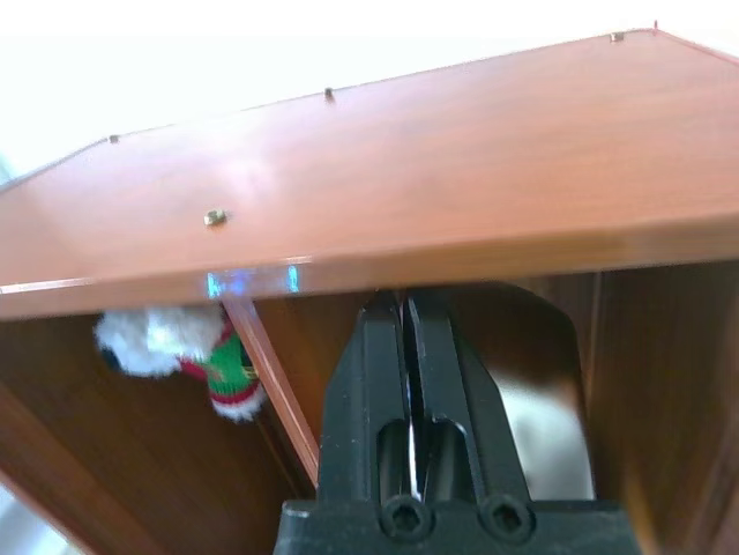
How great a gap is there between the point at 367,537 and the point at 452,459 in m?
0.017

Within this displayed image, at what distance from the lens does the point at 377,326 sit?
8.9 cm

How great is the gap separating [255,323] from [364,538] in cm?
13.4

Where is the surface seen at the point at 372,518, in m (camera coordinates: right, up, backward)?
(0.001, -0.030, -0.057)

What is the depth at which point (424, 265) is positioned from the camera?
11.3 cm

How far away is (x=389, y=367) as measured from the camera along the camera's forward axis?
3.03 inches

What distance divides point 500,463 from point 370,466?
0.019 meters

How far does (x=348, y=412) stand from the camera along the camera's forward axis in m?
0.071

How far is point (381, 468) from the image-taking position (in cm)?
6.5

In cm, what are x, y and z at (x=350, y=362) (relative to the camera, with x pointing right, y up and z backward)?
(-0.2, -1.5, -8.0)

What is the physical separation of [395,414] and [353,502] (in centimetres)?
1.5

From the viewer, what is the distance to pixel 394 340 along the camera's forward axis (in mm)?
84

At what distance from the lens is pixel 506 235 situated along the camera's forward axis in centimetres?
11.1

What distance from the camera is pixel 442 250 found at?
4.37 inches

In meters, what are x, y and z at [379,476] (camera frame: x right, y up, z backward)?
(0.002, -0.028, -0.065)

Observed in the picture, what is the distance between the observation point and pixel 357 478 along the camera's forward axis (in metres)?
0.064

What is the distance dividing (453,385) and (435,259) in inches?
1.75
